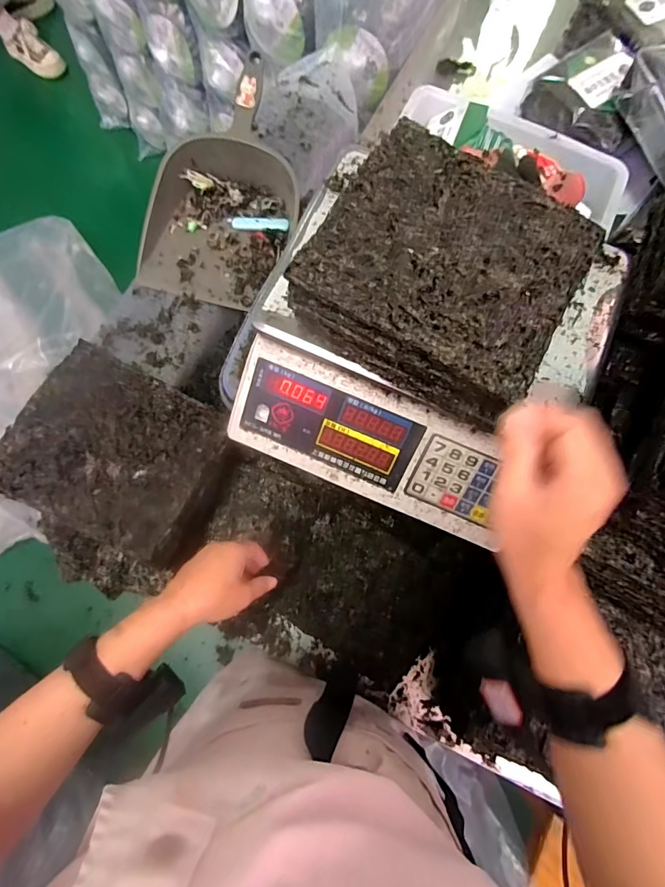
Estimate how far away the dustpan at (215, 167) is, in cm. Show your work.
Opposite edges: (257, 55), (199, 301)
Physical span: about 36.7 cm
Span in pixels = sqrt((257 - 199)^2 + (301 - 55)^2) = 253 px
Focal length: about 430 px
Distance from the camera = focal length * physical span / span in pixels = 430 * 36.7 / 253 = 62.4 cm
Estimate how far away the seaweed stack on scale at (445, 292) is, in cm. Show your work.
Opposite edges: (307, 241), (539, 371)
Physical span: about 22.7 cm
Span in pixels = sqrt((539 - 307)^2 + (371 - 241)^2) = 266 px
Distance from the camera = focal length * physical span / span in pixels = 430 * 22.7 / 266 = 36.7 cm
